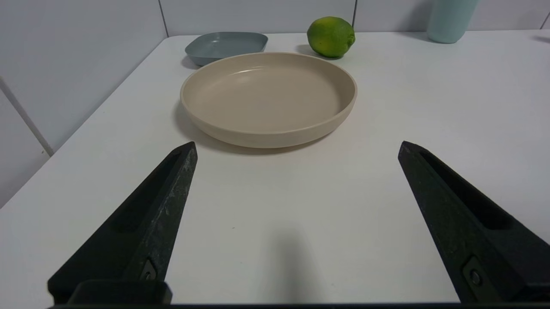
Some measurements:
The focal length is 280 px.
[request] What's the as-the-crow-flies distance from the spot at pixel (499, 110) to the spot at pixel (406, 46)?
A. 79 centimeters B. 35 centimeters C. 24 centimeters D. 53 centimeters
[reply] C. 24 centimeters
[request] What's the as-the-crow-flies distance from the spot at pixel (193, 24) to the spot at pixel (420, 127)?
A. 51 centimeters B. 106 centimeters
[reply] A. 51 centimeters
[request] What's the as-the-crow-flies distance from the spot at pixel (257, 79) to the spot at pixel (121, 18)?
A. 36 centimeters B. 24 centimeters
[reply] B. 24 centimeters
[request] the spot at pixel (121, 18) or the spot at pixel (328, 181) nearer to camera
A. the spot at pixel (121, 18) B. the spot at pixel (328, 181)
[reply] B. the spot at pixel (328, 181)
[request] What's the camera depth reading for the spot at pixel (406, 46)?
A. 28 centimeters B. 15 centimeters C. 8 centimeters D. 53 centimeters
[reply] D. 53 centimeters
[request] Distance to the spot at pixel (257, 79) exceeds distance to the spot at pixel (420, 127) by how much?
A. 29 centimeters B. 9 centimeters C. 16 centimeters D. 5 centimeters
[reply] B. 9 centimeters
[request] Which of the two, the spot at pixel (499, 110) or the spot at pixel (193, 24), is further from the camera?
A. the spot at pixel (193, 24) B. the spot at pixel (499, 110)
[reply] A. the spot at pixel (193, 24)
